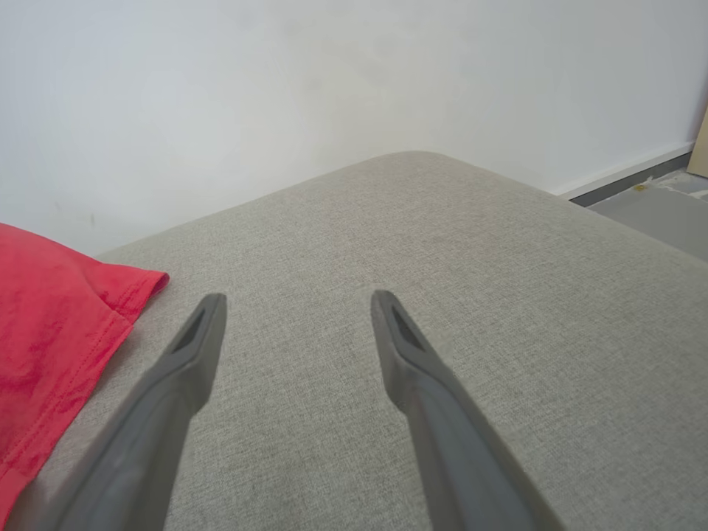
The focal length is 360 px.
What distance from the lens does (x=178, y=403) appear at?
0.070 meters

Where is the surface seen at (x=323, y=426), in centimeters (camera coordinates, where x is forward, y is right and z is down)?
(16.7, -1.4, 7.8)

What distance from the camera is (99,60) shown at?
1.438 feet

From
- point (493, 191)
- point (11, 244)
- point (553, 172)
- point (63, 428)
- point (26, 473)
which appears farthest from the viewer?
point (553, 172)

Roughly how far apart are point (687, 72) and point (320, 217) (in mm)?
935

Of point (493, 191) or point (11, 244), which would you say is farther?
point (493, 191)

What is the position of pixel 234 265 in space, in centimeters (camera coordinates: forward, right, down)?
(29.0, -9.9, -0.1)

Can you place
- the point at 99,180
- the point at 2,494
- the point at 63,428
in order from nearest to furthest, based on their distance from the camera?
the point at 2,494, the point at 63,428, the point at 99,180

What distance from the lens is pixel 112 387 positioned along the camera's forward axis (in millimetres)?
195

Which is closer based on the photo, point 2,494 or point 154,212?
point 2,494

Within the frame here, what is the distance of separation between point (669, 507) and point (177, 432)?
0.553 feet

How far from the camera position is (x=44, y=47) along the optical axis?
0.410 metres

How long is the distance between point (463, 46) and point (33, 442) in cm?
71.7

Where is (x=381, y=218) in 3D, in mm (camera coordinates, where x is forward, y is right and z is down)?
(322, 24, -41)

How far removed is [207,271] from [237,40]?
37.2cm

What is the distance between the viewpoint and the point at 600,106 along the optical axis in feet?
2.518

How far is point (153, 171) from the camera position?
0.516 meters

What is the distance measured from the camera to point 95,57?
43.5 centimetres

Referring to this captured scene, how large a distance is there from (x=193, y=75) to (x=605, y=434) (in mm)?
571

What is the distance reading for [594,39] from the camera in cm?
69.5

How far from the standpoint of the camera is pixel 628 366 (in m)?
0.176

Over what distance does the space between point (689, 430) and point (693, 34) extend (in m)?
0.977

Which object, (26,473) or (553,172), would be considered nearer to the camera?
(26,473)
